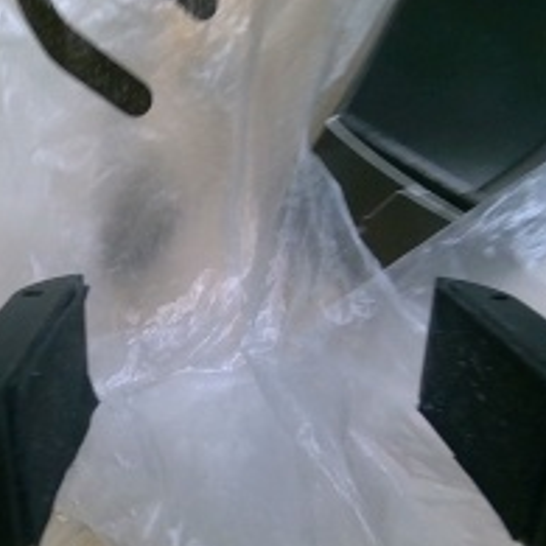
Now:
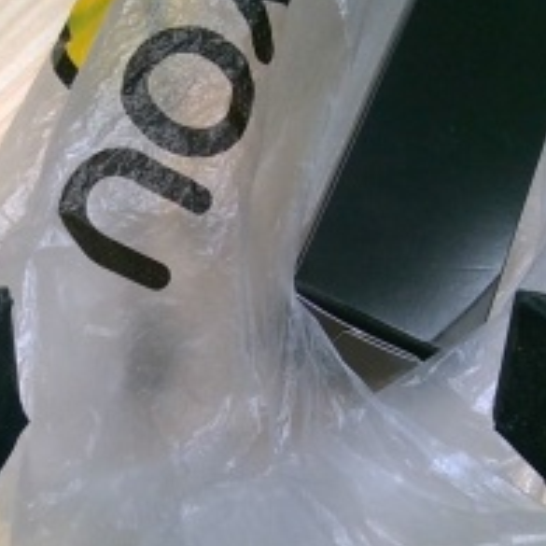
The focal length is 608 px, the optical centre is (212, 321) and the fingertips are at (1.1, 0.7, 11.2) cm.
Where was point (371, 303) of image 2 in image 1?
[424, 149]
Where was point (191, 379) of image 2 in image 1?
[164, 240]
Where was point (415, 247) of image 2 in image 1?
[484, 85]
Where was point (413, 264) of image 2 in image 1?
[479, 106]
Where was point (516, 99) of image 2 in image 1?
out of view
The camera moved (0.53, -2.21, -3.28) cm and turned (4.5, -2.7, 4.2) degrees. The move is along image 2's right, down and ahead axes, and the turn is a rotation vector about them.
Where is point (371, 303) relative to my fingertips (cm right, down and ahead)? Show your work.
Same point in image 1: (424, 149)
Lens distortion: small
With the camera's turn undone = (424, 149) rotated by (-4.5, 2.7, -4.2) degrees = (441, 181)
Disparity in y = 181 - 303 = -122 px
Pixels from centre = 181 - 321 = -140 px
Depth = (focal length * move down - pixels from centre * move ahead) / disparity = (608 * (-2.21) - (-140) * (-3.28)) / (-122) = (-1343.68 - 459.2) / (-122) = -1802.88 / (-122) = 14.8 cm
Right of the camera = (x - centre x) * depth / focal length = (371 - 212) * 14.8 / 608 = 3.9 cm
Down from the camera = (y - centre y) * depth / focal length = (303 - 321) * 14.8 / 608 = -0.4 cm
From the fingertips = (right, down, depth) - fingertips = (3.9, -0.4, 14.8) - (1.1, 0.7, 11.2) = (2.8, -1.1, 3.6) cm
Between the fingers? no
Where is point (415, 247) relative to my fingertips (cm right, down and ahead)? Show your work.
Same point in image 1: (484, 85)
Lens distortion: small
With the camera's turn undone = (484, 85) rotated by (-4.5, 2.7, -4.2) degrees = (494, 114)
Disparity in y = 114 - 247 = -133 px
Pixels from centre = 114 - 321 = -207 px
Depth = (focal length * move down - pixels from centre * move ahead) / disparity = (608 * (-2.21) - (-207) * (-3.28)) / (-133) = (-1343.68 - 678.96) / (-133) = -2022.64 / (-133) = 15.2 cm
Right of the camera = (x - centre x) * depth / focal length = (415 - 212) * 15.2 / 608 = 5.1 cm
Down from the camera = (y - centre y) * depth / focal length = (247 - 321) * 15.2 / 608 = -1.8 cm
From the fingertips = (right, down, depth) - fingertips = (5.1, -1.8, 15.2) - (1.1, 0.7, 11.2) = (4.0, -2.5, 4.0) cm
Between the fingers? no
